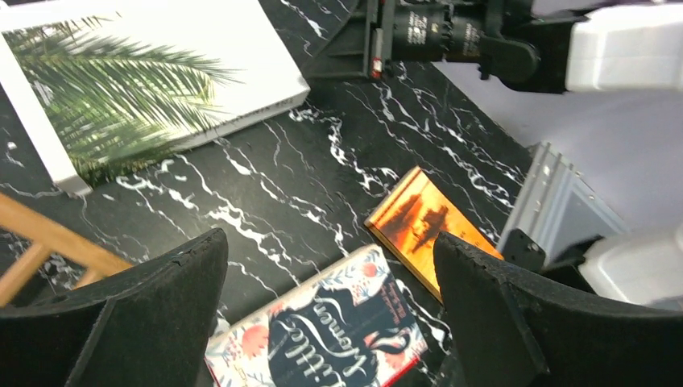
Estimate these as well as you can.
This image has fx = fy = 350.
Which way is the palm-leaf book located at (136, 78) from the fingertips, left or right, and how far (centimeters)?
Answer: left: 19.6
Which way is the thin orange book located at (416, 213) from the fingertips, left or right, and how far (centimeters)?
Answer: right: 10.5
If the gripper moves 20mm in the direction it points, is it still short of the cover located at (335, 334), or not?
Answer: Yes.
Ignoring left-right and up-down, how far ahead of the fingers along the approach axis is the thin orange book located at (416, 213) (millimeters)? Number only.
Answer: 186
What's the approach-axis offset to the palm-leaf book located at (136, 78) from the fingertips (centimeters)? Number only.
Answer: 22.8
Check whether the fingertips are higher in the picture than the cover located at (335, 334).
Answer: Yes.
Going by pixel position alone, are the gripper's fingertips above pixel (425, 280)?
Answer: Yes.
